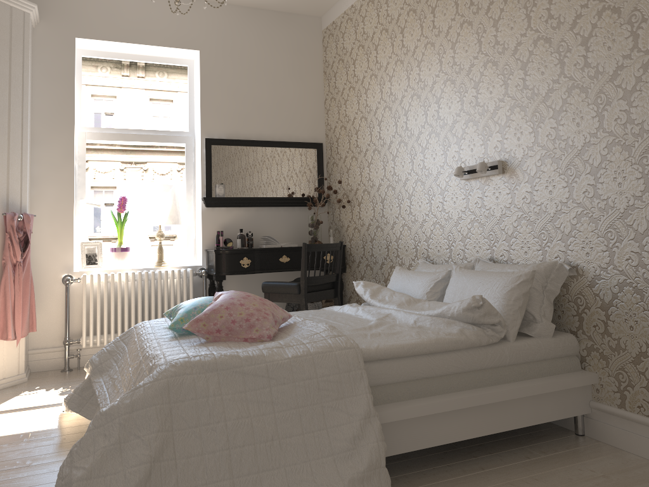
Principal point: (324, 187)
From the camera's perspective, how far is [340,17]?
4.79 m

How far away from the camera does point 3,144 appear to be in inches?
145

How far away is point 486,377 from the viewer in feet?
7.37

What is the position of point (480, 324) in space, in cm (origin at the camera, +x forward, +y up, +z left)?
(236, -58, -66)

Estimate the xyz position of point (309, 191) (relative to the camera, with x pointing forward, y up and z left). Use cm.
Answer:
(495, -4, 13)

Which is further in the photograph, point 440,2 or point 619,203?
point 440,2

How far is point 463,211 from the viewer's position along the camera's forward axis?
323 cm

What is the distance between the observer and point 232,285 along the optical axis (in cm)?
461

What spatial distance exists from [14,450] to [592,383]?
2529mm

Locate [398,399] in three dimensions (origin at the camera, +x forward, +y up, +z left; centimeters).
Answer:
(208, -79, -28)

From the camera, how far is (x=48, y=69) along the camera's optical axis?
4.20m

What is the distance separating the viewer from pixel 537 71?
8.93ft

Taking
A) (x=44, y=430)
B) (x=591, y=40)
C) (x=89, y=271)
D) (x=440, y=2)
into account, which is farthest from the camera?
(x=89, y=271)

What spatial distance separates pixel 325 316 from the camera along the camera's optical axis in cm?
292

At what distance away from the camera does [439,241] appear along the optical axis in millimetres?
3449

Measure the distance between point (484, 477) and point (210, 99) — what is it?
3534 millimetres

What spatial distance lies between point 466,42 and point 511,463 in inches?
85.8

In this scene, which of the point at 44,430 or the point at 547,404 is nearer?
the point at 547,404

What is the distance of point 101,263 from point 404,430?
3029 mm

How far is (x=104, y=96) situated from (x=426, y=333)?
3.49m

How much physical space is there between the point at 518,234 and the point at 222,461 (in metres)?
1.82

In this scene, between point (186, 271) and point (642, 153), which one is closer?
point (642, 153)

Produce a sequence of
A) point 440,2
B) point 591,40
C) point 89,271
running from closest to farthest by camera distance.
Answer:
point 591,40 < point 440,2 < point 89,271
